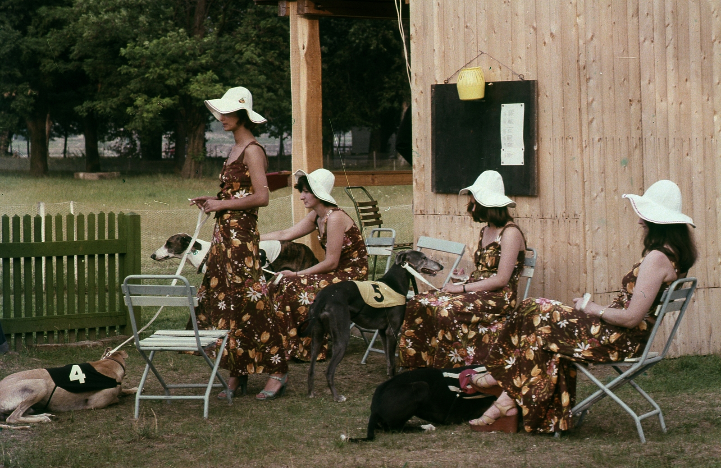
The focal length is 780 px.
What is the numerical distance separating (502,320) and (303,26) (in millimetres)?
4505

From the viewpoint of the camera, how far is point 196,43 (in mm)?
31047

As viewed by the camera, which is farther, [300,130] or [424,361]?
[300,130]

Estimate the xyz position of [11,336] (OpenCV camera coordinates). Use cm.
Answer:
(-310, 91, 692)

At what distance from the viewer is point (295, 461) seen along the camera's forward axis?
402 cm

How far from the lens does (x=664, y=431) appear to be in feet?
14.7

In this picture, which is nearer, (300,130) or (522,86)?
(522,86)

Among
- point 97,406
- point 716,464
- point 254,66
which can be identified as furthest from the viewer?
point 254,66

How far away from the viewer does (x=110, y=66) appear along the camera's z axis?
108ft

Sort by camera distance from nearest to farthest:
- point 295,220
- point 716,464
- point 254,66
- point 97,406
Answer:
point 716,464 → point 97,406 → point 295,220 → point 254,66

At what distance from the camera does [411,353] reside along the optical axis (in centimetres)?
577

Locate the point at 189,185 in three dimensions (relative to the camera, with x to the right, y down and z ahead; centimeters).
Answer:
(-681, -193, 3108)

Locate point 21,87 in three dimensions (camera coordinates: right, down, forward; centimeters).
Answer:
(-1431, -620, 3297)

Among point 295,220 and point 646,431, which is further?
point 295,220

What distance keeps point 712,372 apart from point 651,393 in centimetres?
82

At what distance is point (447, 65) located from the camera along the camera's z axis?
6.94 metres

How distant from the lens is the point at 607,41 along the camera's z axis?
20.4 feet

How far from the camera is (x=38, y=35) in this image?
32.8 m

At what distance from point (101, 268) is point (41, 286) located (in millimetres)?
568

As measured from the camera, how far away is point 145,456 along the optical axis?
13.6 feet

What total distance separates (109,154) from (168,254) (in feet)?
147

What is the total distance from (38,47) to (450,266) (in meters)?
29.9

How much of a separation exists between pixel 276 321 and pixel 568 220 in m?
2.53
